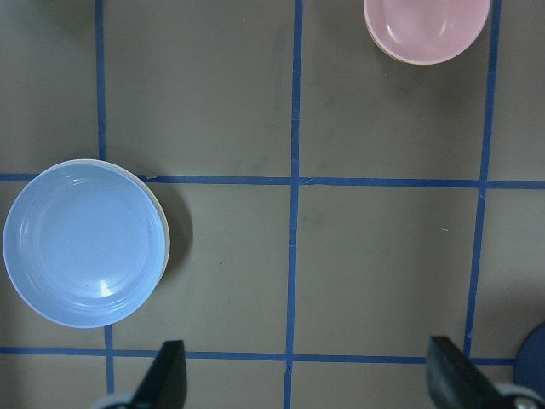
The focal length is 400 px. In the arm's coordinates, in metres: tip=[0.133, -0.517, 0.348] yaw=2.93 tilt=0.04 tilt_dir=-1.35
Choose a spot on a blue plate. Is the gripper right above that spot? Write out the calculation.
Blue plate: pixel (86, 230)
Spot straight below the gripper: (289, 229)
Error right in the picture ≈ -0.264 m
Error up in the picture ≈ 0.004 m
Picture right, in the arm's axes = (cos(yaw), sin(yaw)) = (cos(2.93), sin(2.93)) = (-0.978, 0.210)
Picture up, in the arm's axes = (-sin(yaw), cos(yaw)) = (-0.210, -0.978)
Move = error right × picture right + error up × picture up = -0.264 × (-0.978, 0.210) + 0.004 × (-0.210, -0.978) = (0.257, -0.059) m
New position = tip + move = (0.133, -0.517) + (0.257, -0.059) = (0.390, -0.576) m
Length of the move = √(0.257² + (-0.059)²) = 0.264 m
Lined up (within 0.02 m)? 0.264 ≥ 0.02, so no
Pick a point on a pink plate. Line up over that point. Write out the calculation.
Pink plate: pixel (419, 31)
Spot straight below the gripper: (289, 229)
Error right in the picture ≈ 0.157 m
Error up in the picture ≈ 0.238 m
Picture right, in the arm's axes = (cos(yaw), sin(yaw)) = (cos(2.93), sin(2.93)) = (-0.978, 0.210)
Picture up, in the arm's axes = (-sin(yaw), cos(yaw)) = (-0.210, -0.978)
Move = error right × picture right + error up × picture up = 0.157 × (-0.978, 0.210) + 0.238 × (-0.210, -0.978) = (-0.204, -0.200) m
New position = tip + move = (0.133, -0.517) + (-0.204, -0.200) = (-0.071, -0.717) m
Length of the move = √((-0.204)² + (-0.200)²) = 0.286 m
Already lined up (within 0.02 m)? 0.286 ≥ 0.02, so no
